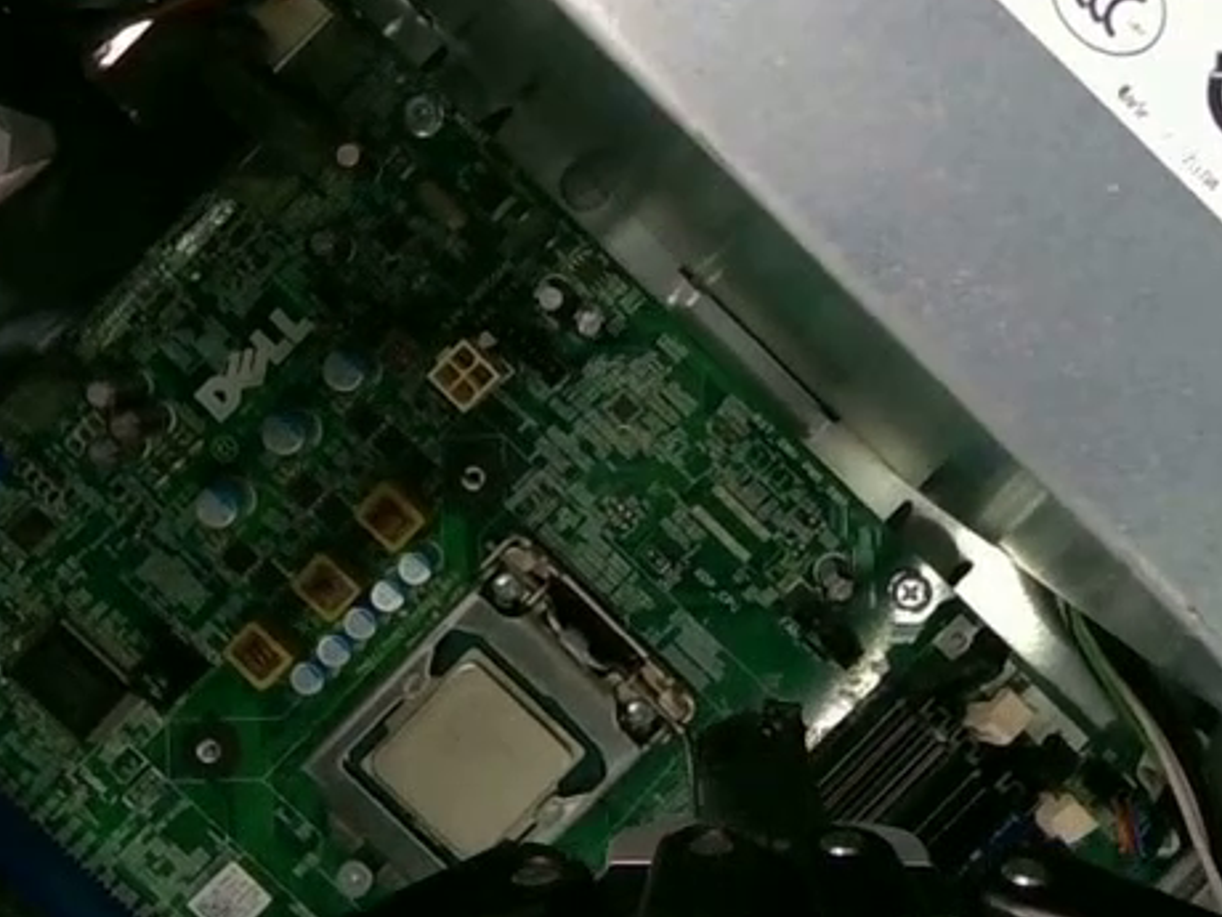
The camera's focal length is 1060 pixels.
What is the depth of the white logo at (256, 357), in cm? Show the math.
Real size ≈ 2.4 cm
Endpoints: (207, 408), (293, 321)
Size in the image = sqrt((293 - 207)^2 + (408 - 321)^2) = 122 px
Distance from the camera = focal length * real size / size in the image = 1060 * 2.4 / 122 = 20.9 cm
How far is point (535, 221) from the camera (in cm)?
20.5
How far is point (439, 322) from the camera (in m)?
0.205
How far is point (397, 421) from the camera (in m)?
0.206
